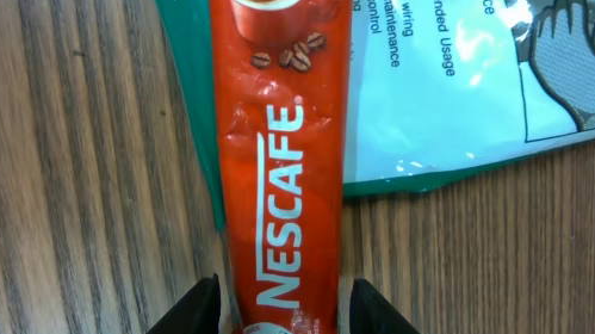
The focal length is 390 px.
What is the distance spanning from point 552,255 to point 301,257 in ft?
0.252

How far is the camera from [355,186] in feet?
0.298

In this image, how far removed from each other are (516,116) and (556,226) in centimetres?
4.4

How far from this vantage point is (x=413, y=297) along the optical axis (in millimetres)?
110

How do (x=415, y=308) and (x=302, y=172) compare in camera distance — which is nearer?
(x=302, y=172)

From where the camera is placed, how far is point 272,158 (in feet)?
0.260

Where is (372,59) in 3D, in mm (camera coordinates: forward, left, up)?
(83, -16, 23)

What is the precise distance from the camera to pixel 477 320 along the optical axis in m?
0.113

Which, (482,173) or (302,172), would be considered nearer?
(302,172)

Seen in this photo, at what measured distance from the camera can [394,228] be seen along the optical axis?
0.348 feet

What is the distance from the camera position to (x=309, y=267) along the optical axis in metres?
0.085

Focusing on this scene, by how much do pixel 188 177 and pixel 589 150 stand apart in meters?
0.108

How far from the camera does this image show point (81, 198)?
0.098 meters

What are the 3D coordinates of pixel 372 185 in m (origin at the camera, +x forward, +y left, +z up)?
(0.091, -0.017, -0.004)

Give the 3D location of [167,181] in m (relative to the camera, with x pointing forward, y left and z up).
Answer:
(0.099, 0.034, -0.004)

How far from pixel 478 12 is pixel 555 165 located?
0.051m

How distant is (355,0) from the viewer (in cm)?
8.1

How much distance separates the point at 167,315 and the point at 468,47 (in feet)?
0.269

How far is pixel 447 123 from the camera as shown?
86 mm

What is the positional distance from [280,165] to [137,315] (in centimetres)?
6.3
